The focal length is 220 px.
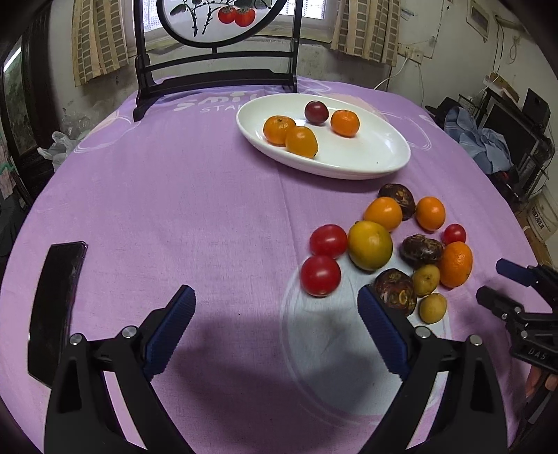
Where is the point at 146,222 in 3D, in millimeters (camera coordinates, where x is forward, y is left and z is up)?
(182, 125, 7)

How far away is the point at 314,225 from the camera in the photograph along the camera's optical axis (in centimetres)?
19.3

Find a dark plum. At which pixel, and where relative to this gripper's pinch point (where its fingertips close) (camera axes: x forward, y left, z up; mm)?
[316, 111], offset (156, -62, 214)

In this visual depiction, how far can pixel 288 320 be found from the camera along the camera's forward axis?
0.141m

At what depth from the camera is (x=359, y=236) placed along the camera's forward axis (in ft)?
0.511

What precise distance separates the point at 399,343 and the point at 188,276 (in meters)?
0.147

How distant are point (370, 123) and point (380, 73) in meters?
0.924

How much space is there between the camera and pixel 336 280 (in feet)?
0.465

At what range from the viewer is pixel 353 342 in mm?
131

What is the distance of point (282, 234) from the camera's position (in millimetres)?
184

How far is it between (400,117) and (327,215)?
1.287ft

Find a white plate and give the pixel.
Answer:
(390,153)

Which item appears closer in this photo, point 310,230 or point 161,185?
point 310,230

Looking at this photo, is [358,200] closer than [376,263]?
No

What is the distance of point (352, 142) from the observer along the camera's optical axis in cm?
28.9

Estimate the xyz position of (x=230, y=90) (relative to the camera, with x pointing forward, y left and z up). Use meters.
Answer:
(0.407, 0.103, 0.316)

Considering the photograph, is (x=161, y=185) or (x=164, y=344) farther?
(x=161, y=185)

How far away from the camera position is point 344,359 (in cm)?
12.4

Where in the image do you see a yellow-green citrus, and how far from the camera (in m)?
[369,245], 0.150 m

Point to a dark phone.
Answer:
(54,307)

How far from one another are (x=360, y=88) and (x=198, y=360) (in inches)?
26.70
